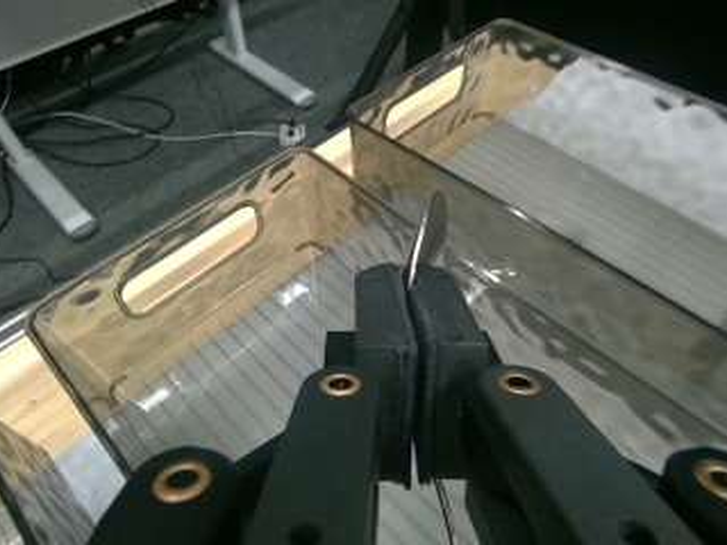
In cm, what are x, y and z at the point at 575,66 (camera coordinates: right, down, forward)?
(13.9, -13.5, 32.4)

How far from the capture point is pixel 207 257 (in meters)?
0.26

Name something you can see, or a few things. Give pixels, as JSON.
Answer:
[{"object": "thin metal knife blade", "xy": [430, 232]}]

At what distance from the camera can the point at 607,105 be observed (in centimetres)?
32.4

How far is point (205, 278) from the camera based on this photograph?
0.27m

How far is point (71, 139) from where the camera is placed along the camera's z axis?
4.570 feet

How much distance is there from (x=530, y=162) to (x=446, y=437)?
320 mm

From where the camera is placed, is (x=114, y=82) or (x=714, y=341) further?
(x=114, y=82)

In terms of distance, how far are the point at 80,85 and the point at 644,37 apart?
65.11 inches

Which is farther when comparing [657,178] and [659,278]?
[657,178]

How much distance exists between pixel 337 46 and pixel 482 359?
178.3 centimetres

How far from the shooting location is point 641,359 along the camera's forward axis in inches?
8.91

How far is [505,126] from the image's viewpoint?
386 mm

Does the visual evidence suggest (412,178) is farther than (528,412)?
Yes

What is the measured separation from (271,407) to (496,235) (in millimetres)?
144

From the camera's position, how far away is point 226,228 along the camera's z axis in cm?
25.7

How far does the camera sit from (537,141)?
1.228 ft

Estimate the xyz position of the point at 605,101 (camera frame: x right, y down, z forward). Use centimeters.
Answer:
(15.8, -11.2, 32.3)
